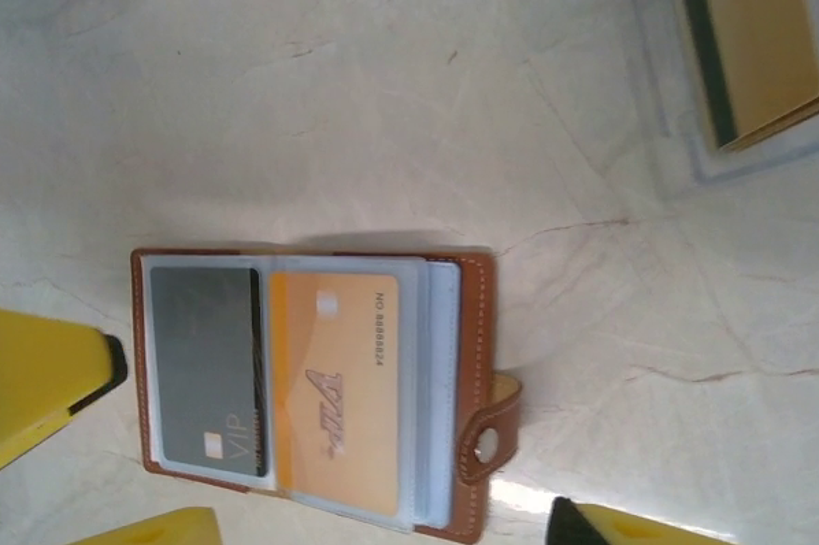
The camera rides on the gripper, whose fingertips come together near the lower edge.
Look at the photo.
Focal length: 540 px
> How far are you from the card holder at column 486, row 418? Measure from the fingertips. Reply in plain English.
Distance from the claw tips to the card holder at column 486, row 418 is estimated at 3.3 inches.
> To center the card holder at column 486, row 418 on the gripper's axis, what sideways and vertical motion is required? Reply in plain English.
In the gripper frame, pointing the fingers straight at the card holder at column 486, row 418 calls for a shift of 1.3 inches right and 1.1 inches down.
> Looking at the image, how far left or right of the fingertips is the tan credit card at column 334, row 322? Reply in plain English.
Centering the tool tip on the tan credit card at column 334, row 322 calls for a sideways translation of 0.7 inches left.
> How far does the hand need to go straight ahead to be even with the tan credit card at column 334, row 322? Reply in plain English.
Moving straight along its axis, the tool tip reaches the level of the tan credit card at column 334, row 322 after 4.1 inches.
